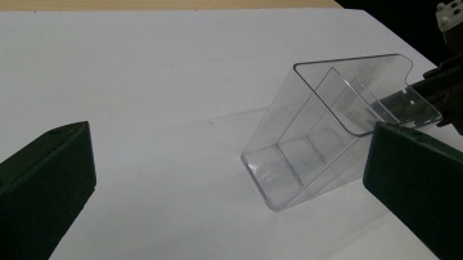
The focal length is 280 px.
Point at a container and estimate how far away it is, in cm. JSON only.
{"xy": [340, 94], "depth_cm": 20.2}
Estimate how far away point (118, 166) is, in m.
0.215
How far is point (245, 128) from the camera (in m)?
0.275
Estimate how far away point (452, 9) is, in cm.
23.3
